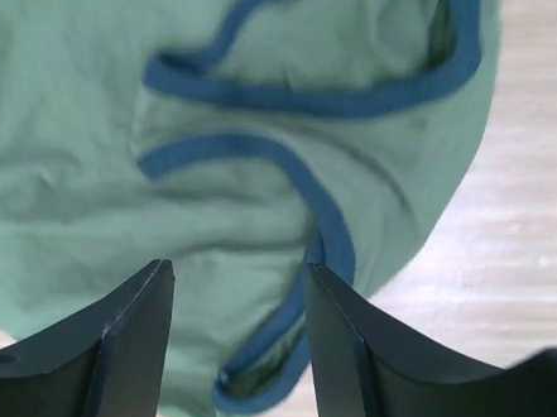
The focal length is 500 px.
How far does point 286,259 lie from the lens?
0.31 metres

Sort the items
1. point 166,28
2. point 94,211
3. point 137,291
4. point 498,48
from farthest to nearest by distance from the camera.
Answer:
point 94,211 → point 166,28 → point 498,48 → point 137,291

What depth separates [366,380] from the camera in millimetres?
78

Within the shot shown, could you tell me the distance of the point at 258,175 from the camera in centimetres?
29.8

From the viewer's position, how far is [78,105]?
29.3 cm

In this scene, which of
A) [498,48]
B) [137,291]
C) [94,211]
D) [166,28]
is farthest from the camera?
[94,211]

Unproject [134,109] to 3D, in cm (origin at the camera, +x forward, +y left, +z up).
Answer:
(29.3, 8.7, 6.0)

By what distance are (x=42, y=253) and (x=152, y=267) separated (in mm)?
212

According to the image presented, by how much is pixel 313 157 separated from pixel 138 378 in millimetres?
185

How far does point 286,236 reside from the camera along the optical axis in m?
0.30

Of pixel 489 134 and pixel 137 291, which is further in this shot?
pixel 489 134

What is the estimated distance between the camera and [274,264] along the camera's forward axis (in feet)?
1.01

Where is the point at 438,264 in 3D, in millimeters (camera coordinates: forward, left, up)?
(305, -96, -34)

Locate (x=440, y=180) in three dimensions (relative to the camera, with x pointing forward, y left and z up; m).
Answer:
(0.290, -0.092, 0.016)

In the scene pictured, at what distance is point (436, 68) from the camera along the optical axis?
260 millimetres

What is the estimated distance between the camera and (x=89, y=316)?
9.6 cm

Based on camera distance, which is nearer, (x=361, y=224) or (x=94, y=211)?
(x=361, y=224)

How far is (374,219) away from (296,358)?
0.314 feet

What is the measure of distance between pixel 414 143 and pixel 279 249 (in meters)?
0.10

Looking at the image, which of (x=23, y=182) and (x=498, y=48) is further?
(x=23, y=182)

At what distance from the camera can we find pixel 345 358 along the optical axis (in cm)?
9.2

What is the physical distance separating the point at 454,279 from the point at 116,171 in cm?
21.7

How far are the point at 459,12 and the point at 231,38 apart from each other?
119 millimetres
